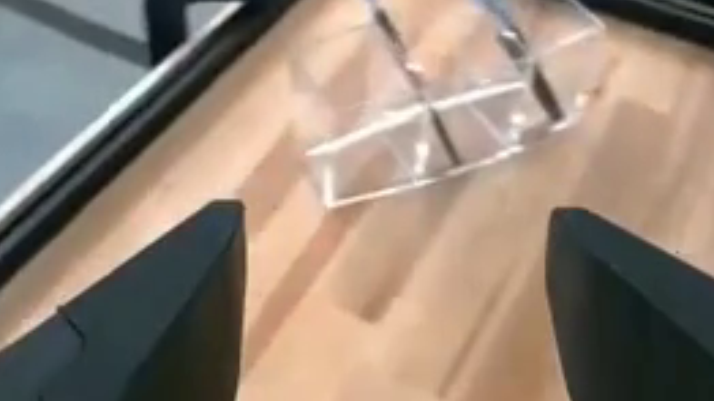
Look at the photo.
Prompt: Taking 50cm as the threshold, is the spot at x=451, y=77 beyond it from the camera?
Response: Yes.

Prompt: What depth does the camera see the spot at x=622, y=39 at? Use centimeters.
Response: It's roughly 64.9cm from the lens.

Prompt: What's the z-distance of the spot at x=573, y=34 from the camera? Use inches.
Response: I'd say 25.4in.

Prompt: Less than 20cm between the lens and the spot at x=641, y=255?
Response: Yes.

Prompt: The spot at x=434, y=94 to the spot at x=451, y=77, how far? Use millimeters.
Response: I'd say 24mm.

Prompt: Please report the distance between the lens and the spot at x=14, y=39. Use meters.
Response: I'd estimate 1.982m.

